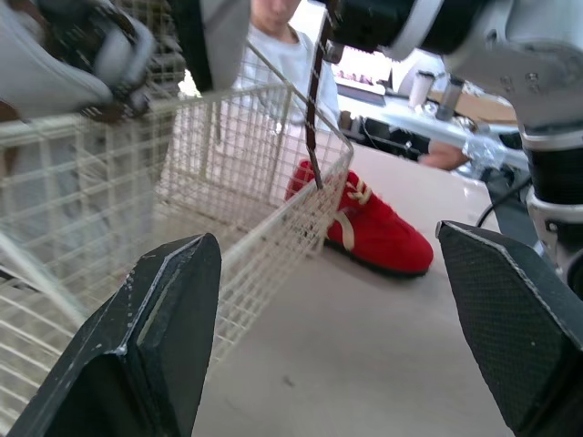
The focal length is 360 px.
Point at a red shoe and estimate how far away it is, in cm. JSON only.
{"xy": [367, 231], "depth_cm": 34.7}
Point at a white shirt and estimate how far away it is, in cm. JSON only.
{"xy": [292, 59], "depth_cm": 105.8}
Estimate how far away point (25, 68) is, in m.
0.10
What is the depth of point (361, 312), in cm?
28.8
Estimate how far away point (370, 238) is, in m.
0.34
